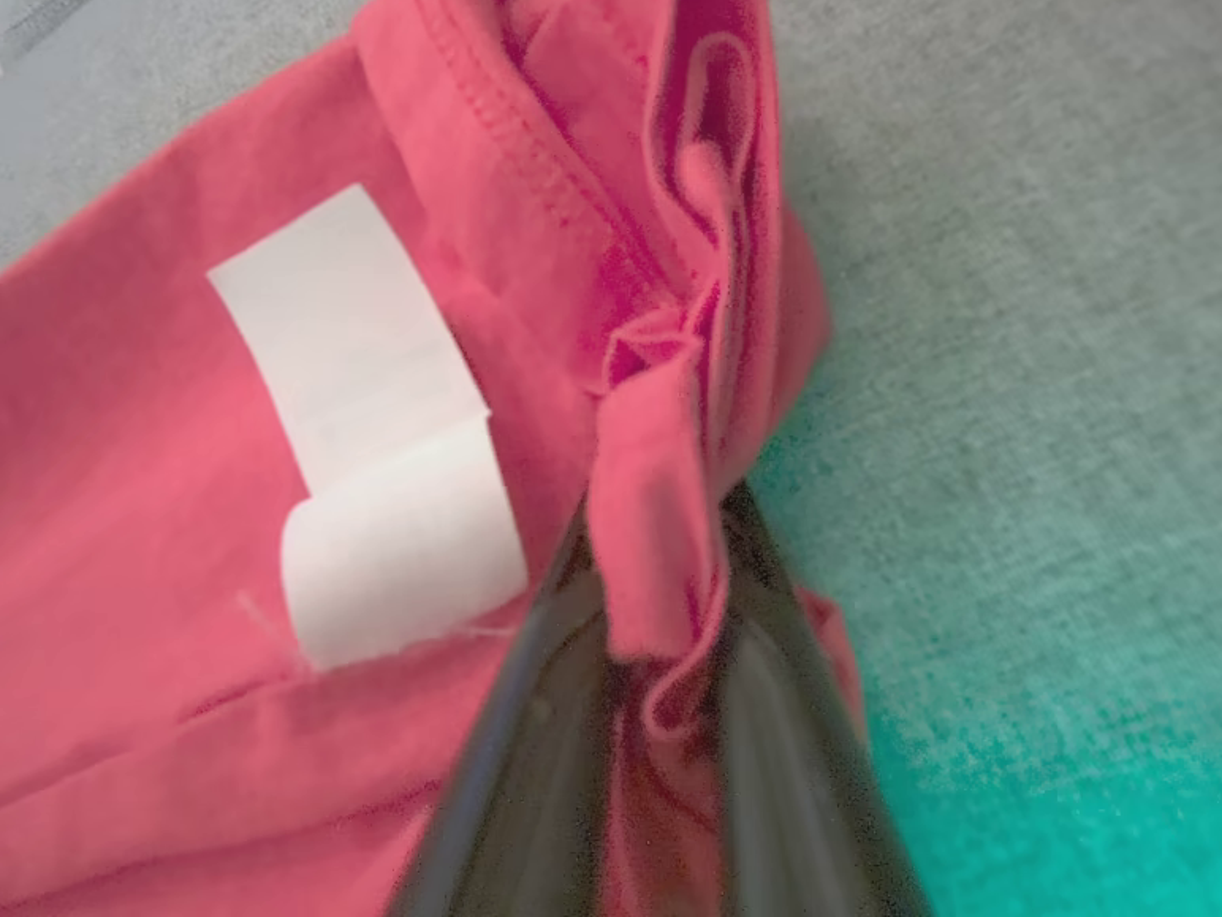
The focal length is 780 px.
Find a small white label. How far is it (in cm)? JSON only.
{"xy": [402, 563], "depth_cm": 9.0}
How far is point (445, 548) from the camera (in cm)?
9.0
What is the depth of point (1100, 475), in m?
0.082
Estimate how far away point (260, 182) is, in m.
0.118
